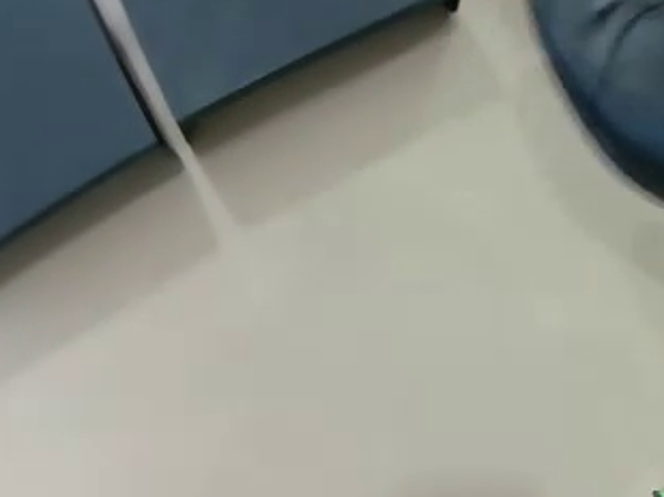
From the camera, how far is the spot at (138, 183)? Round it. 57 centimeters.
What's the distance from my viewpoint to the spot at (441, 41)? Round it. 57 centimeters.
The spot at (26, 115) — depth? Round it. 51 centimeters.
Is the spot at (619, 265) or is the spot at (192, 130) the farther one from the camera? The spot at (192, 130).
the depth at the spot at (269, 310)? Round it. 52 centimeters.
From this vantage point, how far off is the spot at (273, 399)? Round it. 51 centimeters.
